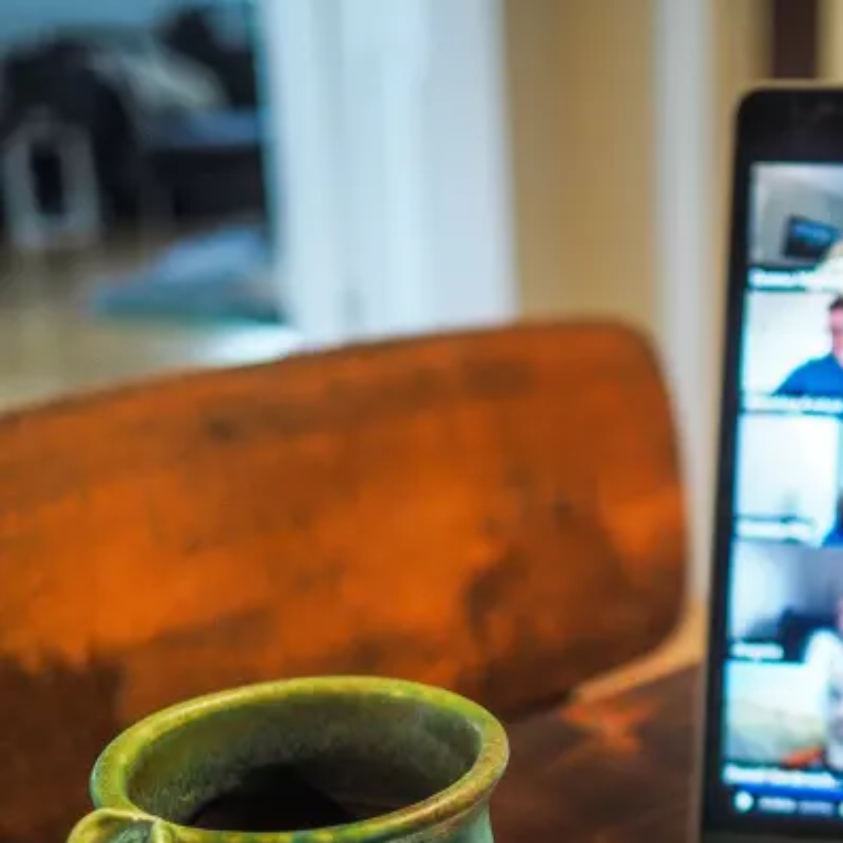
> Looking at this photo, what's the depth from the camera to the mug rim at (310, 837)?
Approx. 20.3 inches.
